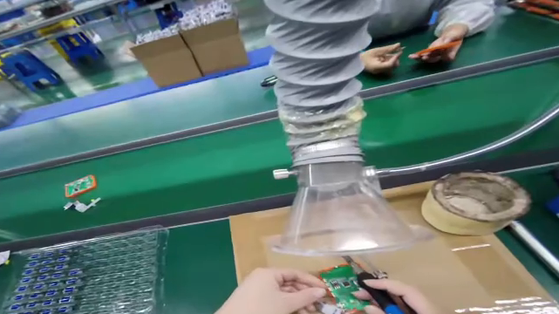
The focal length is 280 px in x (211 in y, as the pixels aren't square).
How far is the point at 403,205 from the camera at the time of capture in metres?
0.47

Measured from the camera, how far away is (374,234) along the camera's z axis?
0.30 metres

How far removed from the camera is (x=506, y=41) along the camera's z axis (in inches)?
35.58

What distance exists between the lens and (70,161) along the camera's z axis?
2.610 ft

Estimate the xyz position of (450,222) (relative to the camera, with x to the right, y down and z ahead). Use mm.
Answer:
(222, 116, 379)

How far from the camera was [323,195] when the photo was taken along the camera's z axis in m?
0.32

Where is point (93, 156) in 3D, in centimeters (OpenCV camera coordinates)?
(-56.2, -0.3, 79.3)

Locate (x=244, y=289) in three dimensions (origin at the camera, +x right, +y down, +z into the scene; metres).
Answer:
(-0.038, 0.200, 0.284)

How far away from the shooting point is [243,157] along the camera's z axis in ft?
2.46

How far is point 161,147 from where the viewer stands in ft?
2.55

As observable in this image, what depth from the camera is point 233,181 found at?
742 mm

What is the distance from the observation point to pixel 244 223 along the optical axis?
1.528 ft
